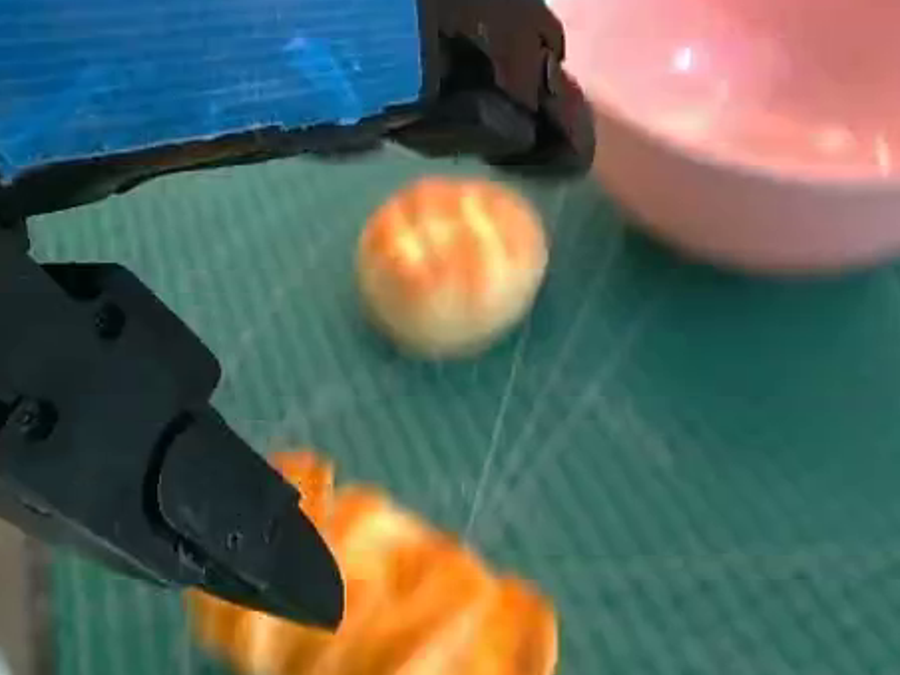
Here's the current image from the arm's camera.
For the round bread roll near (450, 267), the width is 7 centimeters.
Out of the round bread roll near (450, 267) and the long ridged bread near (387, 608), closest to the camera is the long ridged bread.
